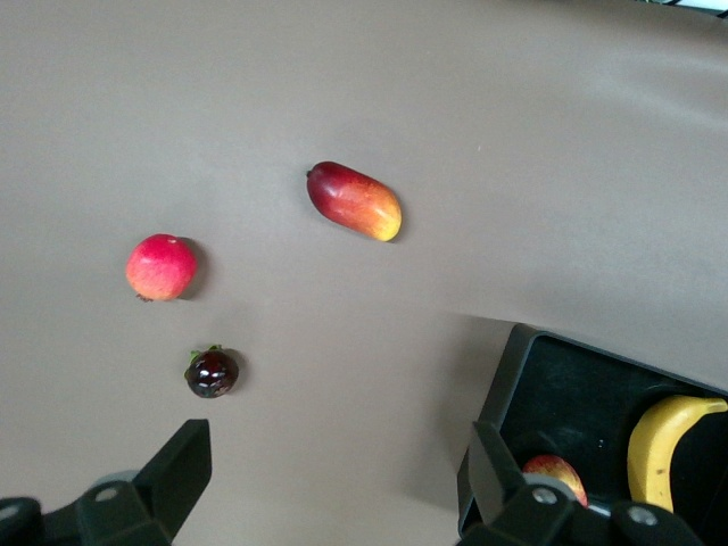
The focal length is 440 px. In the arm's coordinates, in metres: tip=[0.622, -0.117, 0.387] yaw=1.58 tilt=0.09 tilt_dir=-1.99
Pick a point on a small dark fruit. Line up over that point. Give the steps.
Small dark fruit: at (211, 373)
Where the gripper would land: (385, 311)
Offset right in the picture ~ -0.210 m
Offset up in the picture ~ -0.069 m
Picture right, in the arm's axes = (cos(yaw), sin(yaw)) = (cos(1.58), sin(1.58)) = (-0.009, 1.000)
Picture up, in the arm's axes = (-sin(yaw), cos(yaw)) = (-1.000, -0.009)
Move = offset right * picture right + offset up * picture up = -0.210 * (-0.009, 1.000) + (-0.069) * (-1.000, -0.009) = (0.071, -0.209) m
Target = tip + move = (0.622, -0.117) + (0.071, -0.209) = (0.693, -0.326) m
Distance to move = sqrt(0.071**2 + (-0.209)**2) = 0.221 m
Lined up already (within 0.02 m)? 0.221 >= 0.02, so no
